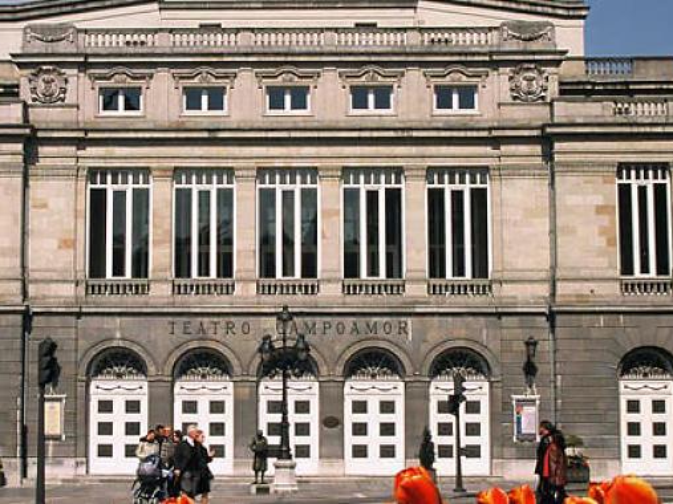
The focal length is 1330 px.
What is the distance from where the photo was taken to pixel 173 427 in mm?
43334

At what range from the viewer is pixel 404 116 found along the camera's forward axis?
148 feet

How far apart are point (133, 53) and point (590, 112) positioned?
50.4 ft

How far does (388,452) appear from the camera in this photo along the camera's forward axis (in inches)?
1716

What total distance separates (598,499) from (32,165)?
41.3 m

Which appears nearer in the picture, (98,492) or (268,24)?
(98,492)

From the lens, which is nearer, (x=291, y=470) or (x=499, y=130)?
(x=291, y=470)

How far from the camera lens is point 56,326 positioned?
43.5 metres

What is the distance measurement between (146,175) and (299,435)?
1009 cm

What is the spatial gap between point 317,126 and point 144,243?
698 cm

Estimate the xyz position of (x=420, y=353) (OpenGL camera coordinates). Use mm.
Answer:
(2730, -3320, -43731)

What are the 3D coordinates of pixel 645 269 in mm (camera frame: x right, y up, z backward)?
(10072, -584, -43939)

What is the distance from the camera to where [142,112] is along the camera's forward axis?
45.0 meters

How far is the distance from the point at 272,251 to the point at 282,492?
974 cm

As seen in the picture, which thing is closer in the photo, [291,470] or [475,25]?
[291,470]

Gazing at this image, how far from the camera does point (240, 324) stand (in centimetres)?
4365

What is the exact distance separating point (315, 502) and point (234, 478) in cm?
929

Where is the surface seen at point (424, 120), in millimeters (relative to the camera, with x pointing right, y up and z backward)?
(2930, 4424, -44804)

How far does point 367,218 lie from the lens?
44.5 meters

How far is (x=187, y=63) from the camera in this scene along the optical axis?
4488cm

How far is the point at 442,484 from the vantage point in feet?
139
